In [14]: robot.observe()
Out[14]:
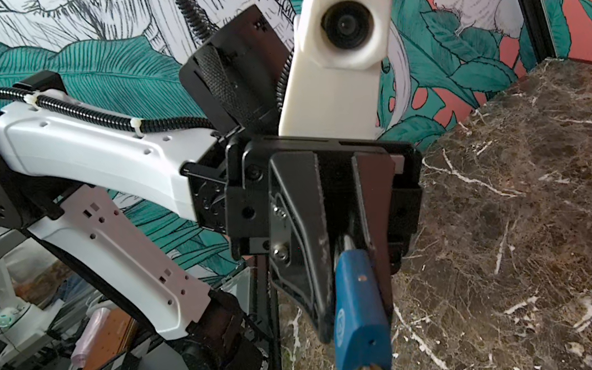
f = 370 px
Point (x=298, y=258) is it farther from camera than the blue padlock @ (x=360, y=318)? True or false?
True
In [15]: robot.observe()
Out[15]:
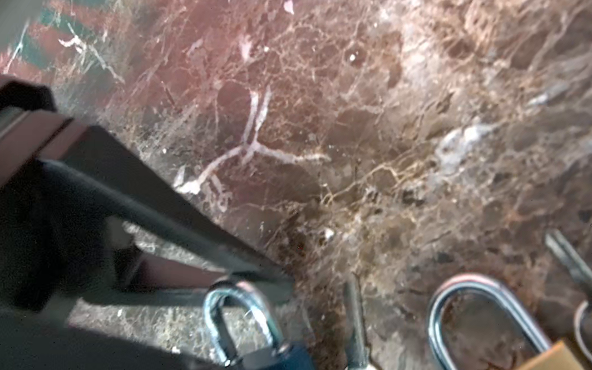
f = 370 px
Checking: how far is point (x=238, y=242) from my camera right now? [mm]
127
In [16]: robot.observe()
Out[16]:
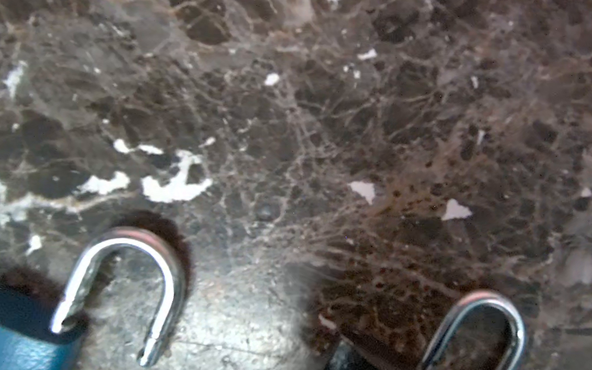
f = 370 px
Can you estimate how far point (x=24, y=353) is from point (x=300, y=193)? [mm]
87
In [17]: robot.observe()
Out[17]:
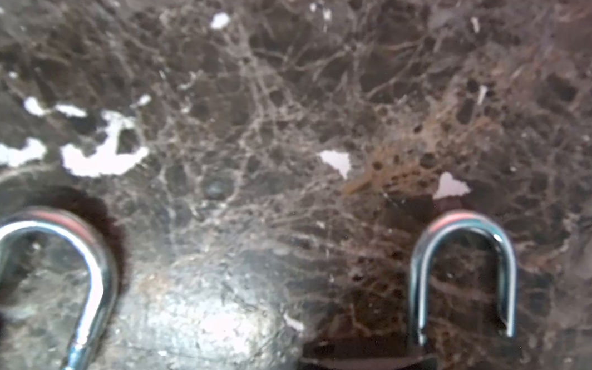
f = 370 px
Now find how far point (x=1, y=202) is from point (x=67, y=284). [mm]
25
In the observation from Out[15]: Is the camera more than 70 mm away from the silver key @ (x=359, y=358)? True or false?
True
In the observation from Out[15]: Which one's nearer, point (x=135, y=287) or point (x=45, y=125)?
point (x=45, y=125)
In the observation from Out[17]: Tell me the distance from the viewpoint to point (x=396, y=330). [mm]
92
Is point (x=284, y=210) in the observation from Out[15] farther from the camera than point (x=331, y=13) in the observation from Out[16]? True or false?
True
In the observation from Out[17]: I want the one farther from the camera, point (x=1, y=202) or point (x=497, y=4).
point (x=1, y=202)
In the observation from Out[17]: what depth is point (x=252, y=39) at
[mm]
92
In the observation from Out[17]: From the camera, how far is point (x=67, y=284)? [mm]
108
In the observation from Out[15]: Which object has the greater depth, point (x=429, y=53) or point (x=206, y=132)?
point (x=206, y=132)
